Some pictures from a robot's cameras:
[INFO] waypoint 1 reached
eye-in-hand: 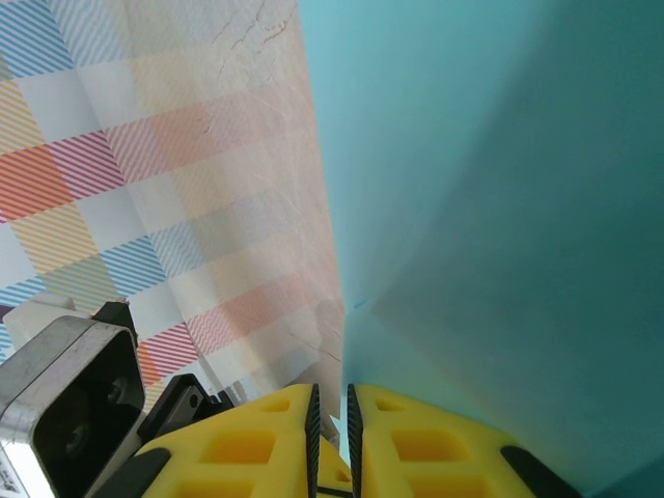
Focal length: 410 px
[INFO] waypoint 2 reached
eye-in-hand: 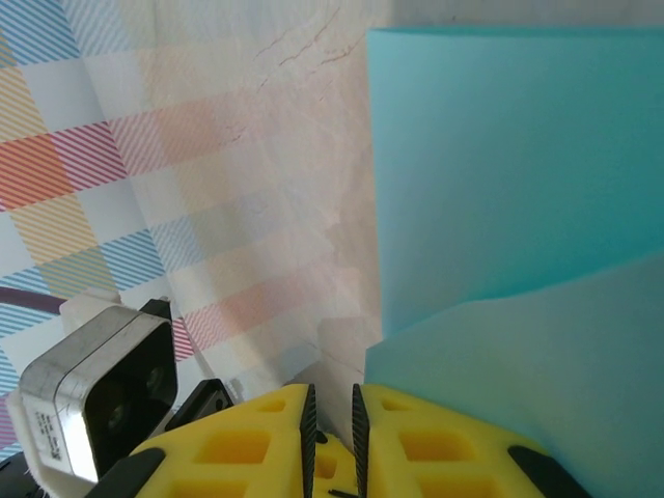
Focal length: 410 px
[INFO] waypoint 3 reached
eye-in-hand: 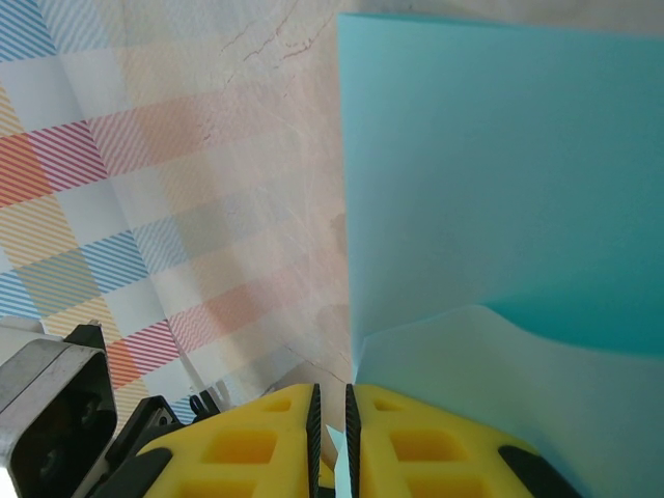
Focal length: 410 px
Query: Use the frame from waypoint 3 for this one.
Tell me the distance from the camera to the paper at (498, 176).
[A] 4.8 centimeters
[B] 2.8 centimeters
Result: A
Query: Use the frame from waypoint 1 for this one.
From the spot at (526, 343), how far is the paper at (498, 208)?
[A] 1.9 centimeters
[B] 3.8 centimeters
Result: A
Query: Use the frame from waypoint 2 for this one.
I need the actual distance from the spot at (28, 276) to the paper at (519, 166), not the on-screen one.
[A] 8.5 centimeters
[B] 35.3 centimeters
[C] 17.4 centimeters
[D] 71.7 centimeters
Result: D
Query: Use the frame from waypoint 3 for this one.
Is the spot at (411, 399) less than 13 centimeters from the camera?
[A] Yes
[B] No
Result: A
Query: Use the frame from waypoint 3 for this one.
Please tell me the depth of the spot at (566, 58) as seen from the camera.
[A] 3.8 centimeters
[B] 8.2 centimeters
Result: A
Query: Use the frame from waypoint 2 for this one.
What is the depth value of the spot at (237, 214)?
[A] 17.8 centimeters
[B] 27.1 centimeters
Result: A
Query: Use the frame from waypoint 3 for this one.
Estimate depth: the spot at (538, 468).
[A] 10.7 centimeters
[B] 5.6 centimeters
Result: B
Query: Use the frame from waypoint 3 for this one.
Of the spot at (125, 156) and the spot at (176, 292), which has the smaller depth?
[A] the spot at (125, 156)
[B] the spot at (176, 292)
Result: A
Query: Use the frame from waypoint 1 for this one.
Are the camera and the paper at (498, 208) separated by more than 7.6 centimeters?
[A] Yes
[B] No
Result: B
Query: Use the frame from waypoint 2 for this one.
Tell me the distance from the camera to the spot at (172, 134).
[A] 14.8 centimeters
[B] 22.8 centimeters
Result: B
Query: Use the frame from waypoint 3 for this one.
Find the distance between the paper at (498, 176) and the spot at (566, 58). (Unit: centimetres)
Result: 1.4 centimeters
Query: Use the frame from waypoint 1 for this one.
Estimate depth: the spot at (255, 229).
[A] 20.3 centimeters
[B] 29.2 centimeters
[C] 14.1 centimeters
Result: C
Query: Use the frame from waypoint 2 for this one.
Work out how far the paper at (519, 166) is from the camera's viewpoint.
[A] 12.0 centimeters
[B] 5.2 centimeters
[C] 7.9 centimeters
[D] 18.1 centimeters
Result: B
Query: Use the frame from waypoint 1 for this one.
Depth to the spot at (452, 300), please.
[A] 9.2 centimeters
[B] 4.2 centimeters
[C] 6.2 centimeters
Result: C
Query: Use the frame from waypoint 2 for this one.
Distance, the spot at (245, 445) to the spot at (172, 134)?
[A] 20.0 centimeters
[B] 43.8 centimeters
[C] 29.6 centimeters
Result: A
